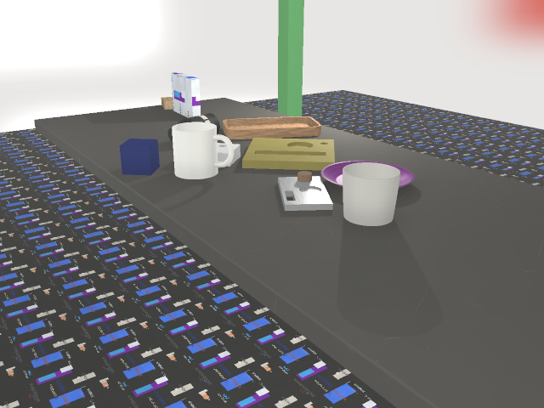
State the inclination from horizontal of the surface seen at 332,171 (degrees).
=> roughly 29°
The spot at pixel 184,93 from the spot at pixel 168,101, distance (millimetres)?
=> roughly 128 millimeters
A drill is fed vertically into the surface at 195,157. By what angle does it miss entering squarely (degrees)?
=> roughly 90°
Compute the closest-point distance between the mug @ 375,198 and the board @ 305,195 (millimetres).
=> roughly 19 millimeters
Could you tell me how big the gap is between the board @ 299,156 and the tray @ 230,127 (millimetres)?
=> roughly 54 millimeters
